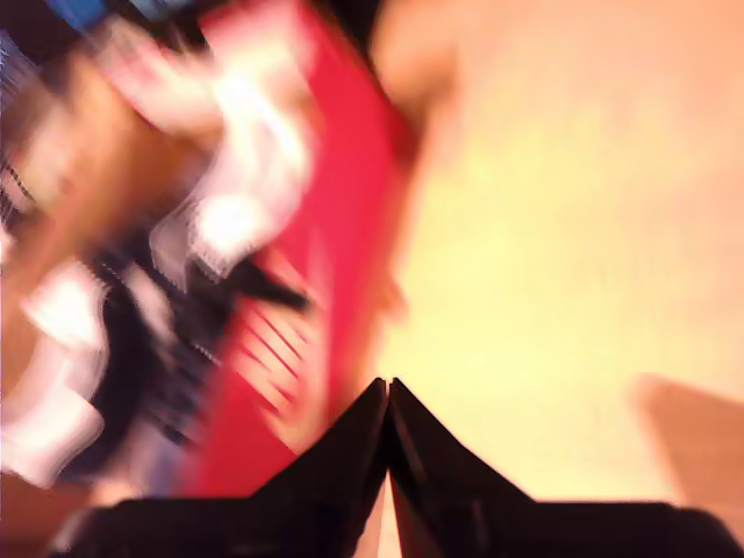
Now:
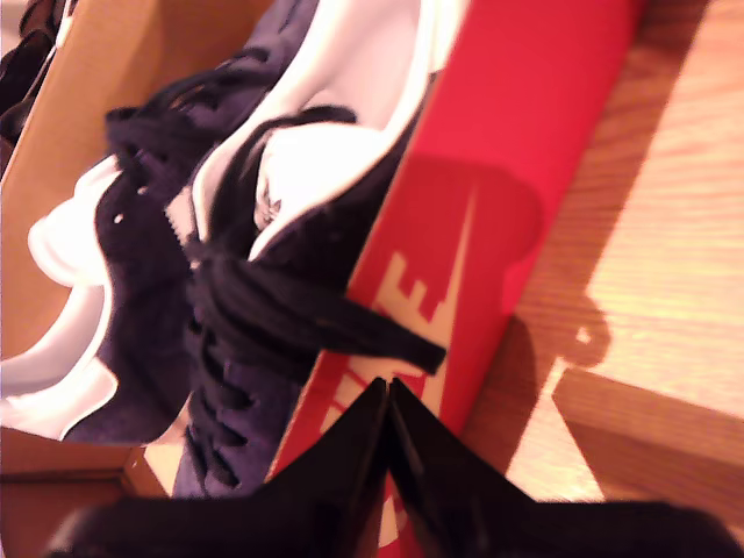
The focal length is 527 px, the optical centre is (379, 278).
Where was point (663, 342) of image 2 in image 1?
[431, 306]
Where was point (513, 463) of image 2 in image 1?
hidden
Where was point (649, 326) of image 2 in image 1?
[424, 301]
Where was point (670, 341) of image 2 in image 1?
[434, 304]
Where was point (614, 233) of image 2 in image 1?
[403, 264]
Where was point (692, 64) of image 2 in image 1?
[424, 182]
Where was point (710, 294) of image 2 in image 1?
[446, 277]
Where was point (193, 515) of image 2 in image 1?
on the gripper
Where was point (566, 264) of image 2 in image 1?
[384, 286]
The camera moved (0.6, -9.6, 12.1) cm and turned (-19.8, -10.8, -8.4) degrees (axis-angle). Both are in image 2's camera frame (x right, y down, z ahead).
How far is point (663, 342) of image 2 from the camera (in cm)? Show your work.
Same point in image 1: (431, 306)
Lens distortion: small
With the camera's turn undone = (431, 306) rotated by (19.8, 10.8, 8.4) degrees = (548, 133)
Parallax in y = 133 - 342 = -209 px
Pixels from centre = 133 - 278 = -145 px
Depth = (focal length · move down - pixels from centre · move ahead) / parallax = (527 · (-9.6) - (-145) · 12.1) / (-209) = (-5059.2 - (-1754.5)) / (-209) = -3304.7 / (-209) = 15.8 cm
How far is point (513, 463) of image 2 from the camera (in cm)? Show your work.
Same point in image 1: hidden, so can't triangulate
Depth by eye ≈ 17.9 cm
